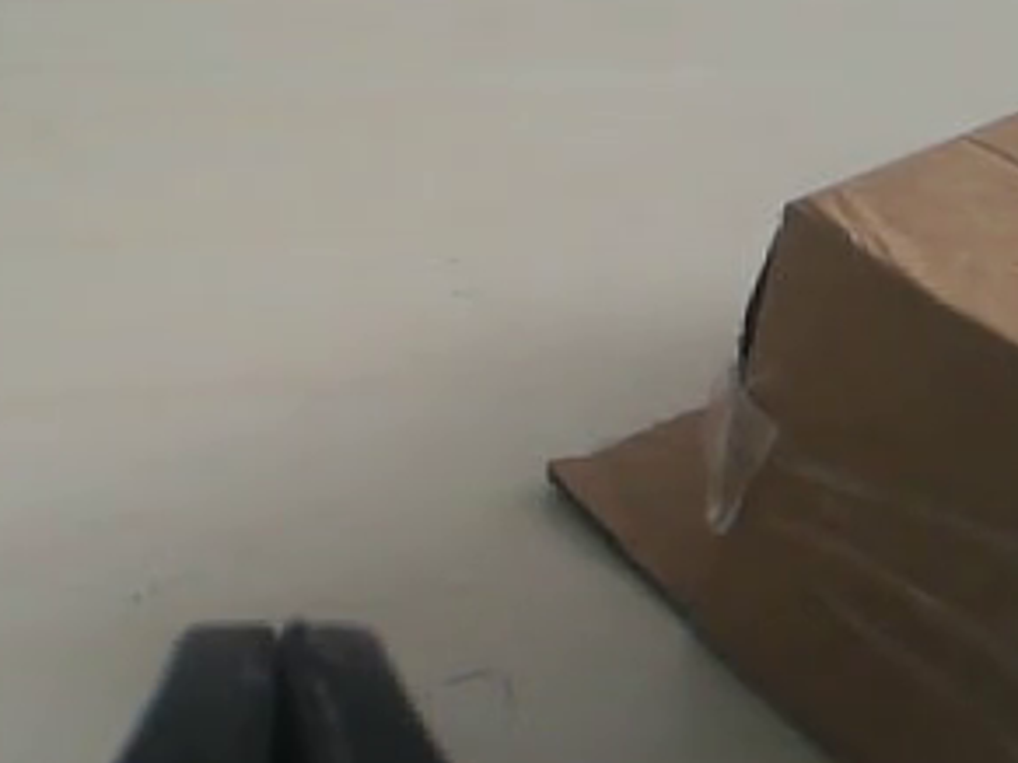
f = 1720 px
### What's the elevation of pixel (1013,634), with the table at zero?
Its height is 58mm.

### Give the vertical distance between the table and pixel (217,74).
It's 0mm up.

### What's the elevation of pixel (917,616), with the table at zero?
It's 48mm up.

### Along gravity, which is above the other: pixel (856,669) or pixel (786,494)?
Pixel (786,494) is higher.

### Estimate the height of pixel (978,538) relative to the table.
Its height is 70mm.

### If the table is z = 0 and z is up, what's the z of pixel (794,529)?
Its height is 45mm.

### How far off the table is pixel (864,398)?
It's 81mm up.

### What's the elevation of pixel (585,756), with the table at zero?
It's 0mm up.

